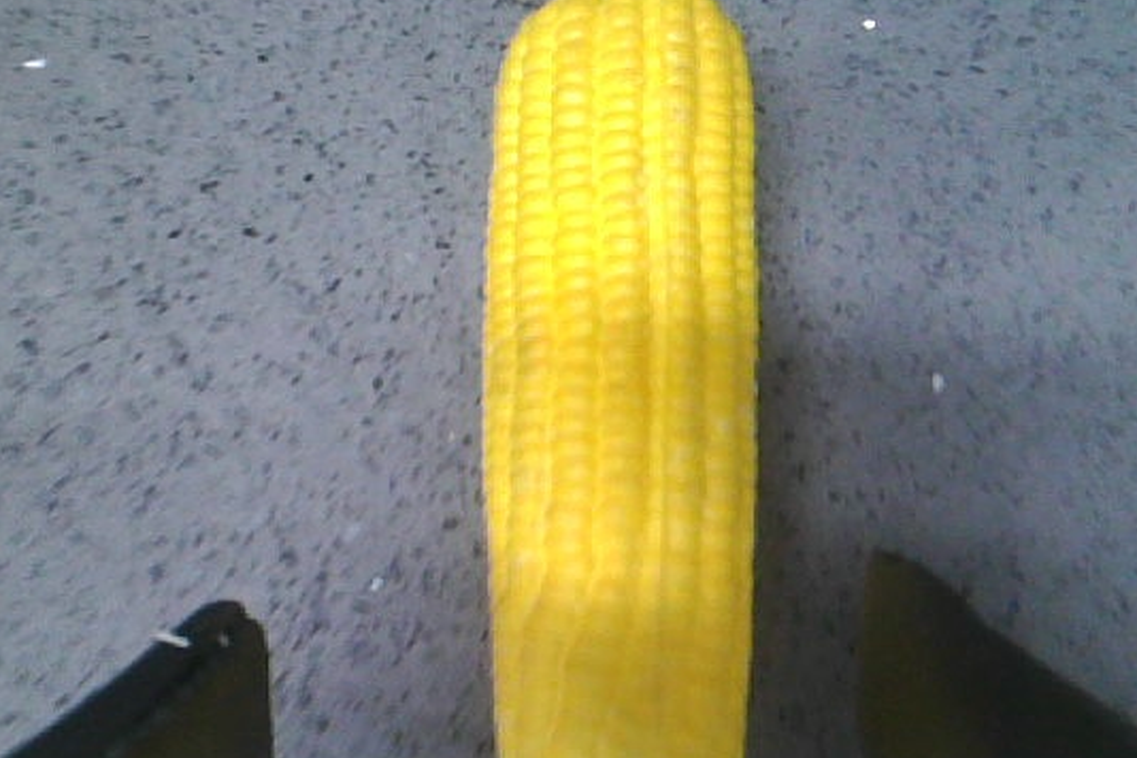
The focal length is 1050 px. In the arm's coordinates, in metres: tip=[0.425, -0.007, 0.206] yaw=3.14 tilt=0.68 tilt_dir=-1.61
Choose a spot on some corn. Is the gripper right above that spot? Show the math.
Corn: pixel (622, 248)
Going straight down, the gripper lands at: (569, 690)
Gap right in the image ~ 0.011 m
Gap up in the image ~ 0.071 m
Image right, in the arm's axes = (cos(yaw), sin(yaw)) = (cos(3.14), sin(3.14)) = (-1.000, 0.002)
Image up, in the arm's axes = (-sin(yaw), cos(yaw)) = (-0.002, -1.000)
Move = gap right * image right + gap up * image up = 0.011 * (-1.000, 0.002) + 0.071 * (-0.002, -1.000) = (-0.011, -0.071) m
Goal = tip + move = (0.425, -0.007) + (-0.011, -0.071) = (0.414, -0.078) m
Length of the move = sqrt((-0.011)**2 + (-0.071)**2) = 0.072 m
Lined up (within 0.02 m)? 0.072 >= 0.02, so no
